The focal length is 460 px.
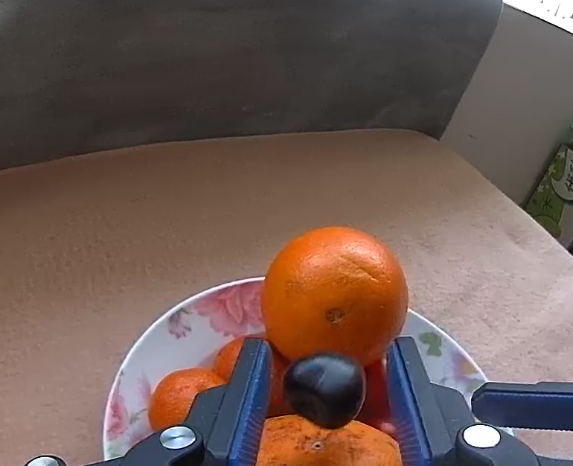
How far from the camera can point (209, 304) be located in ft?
0.725

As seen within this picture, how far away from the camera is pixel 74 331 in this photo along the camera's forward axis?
0.718 ft

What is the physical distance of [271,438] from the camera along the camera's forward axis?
0.144 metres

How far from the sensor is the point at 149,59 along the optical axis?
0.928 ft

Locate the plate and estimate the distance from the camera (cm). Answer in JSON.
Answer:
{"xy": [130, 371], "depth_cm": 18.0}

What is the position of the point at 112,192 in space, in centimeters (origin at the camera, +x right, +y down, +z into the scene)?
(-12.1, -2.8, 30.0)

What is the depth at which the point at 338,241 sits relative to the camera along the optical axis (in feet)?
0.609

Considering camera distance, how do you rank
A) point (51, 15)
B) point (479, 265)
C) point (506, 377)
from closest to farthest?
point (51, 15), point (506, 377), point (479, 265)

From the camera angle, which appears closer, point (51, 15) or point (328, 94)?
point (51, 15)

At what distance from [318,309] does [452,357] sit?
98mm

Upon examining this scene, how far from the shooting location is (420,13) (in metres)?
0.371

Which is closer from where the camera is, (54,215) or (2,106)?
(2,106)

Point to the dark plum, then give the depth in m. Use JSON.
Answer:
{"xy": [324, 391], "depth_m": 0.116}

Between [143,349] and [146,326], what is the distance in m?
0.046

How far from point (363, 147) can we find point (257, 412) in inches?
14.04

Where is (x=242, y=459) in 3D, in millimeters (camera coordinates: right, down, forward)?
(-9, 44, 81)

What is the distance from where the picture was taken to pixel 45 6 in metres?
0.216

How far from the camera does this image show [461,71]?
44.2 cm

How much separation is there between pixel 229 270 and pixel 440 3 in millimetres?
309
